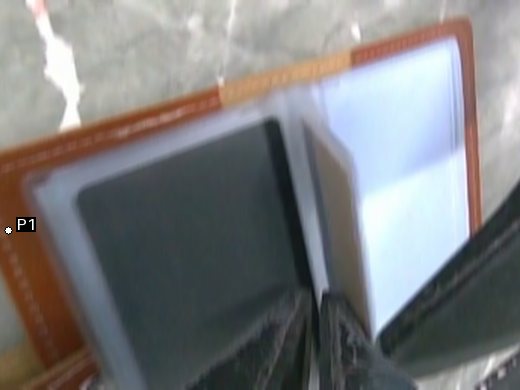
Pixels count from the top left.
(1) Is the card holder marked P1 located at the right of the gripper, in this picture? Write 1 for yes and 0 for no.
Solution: 0
